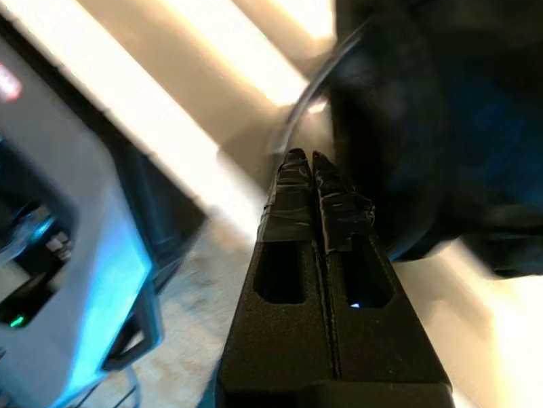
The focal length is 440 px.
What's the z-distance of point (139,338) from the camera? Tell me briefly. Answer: 57.9cm, roughly.
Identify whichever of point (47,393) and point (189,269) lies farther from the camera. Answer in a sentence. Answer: My answer is point (189,269).
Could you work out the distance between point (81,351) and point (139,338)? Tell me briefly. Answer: roughly 8.1cm
